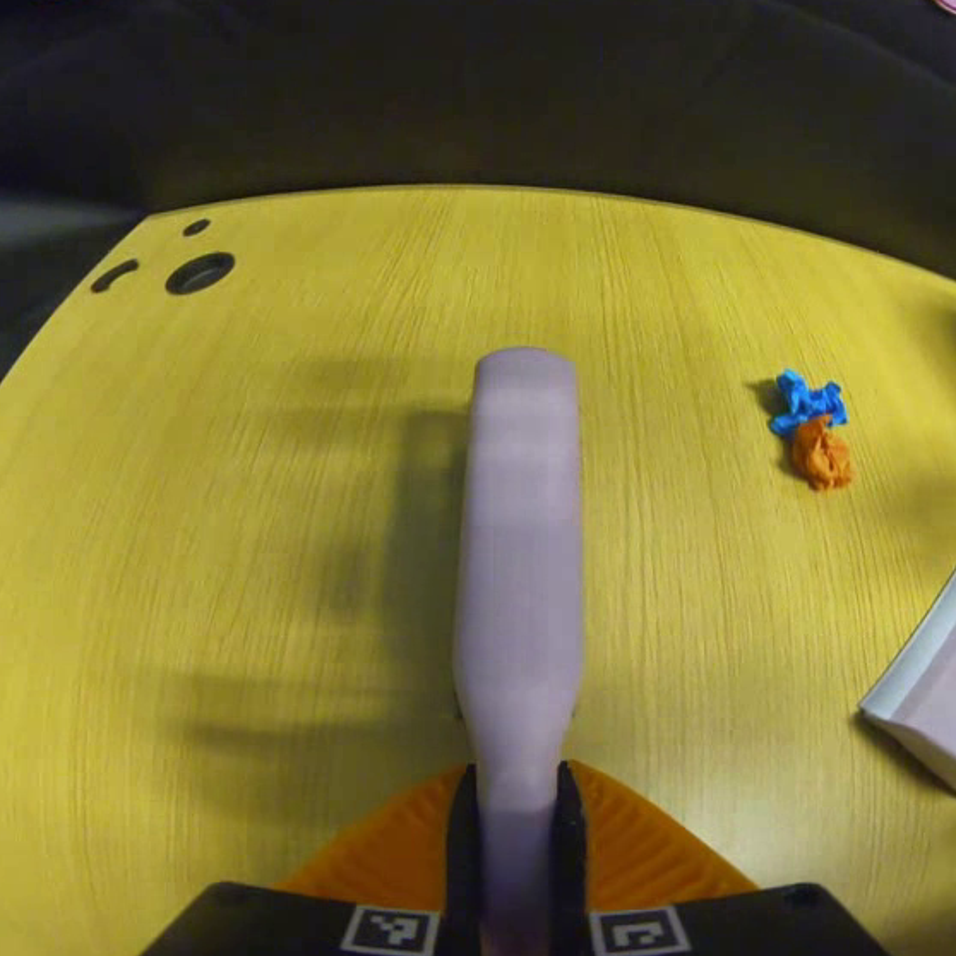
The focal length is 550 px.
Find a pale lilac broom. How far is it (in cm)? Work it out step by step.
Location: (521, 547)
Edge pixels: (458, 689), (578, 689)
Size in pixels = 578 - 458 = 120 px
Actual size ≈ 2.9 cm
Depth = focal length × actual size / size in pixels = 550 × 2.9 / 120 = 13.3 cm
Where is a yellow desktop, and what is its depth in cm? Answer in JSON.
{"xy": [144, 581], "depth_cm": 20.2}
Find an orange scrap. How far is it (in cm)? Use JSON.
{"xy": [812, 430], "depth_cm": 24.3}
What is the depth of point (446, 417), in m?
0.252
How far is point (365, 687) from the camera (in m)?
0.191
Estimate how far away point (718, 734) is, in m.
0.191
